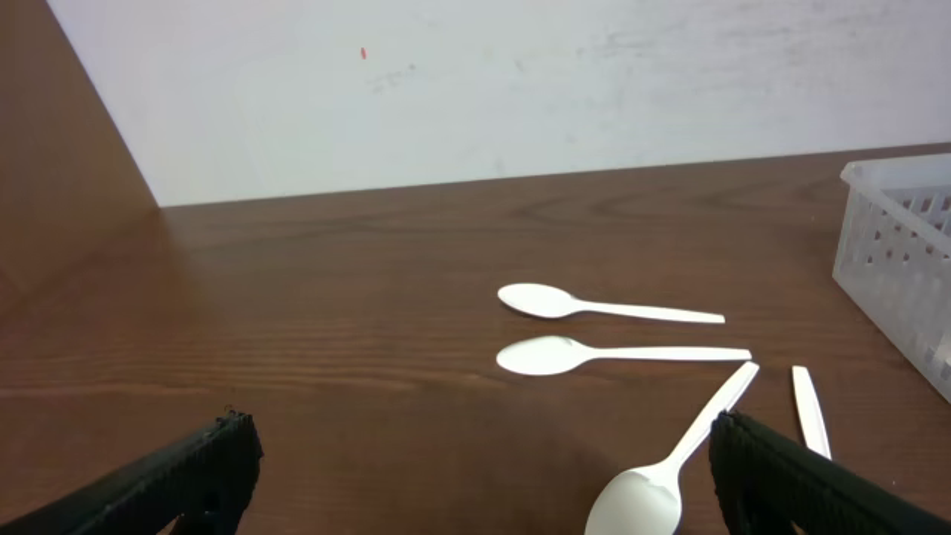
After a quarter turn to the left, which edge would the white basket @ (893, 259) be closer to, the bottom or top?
top
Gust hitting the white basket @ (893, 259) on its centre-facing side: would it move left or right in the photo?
right
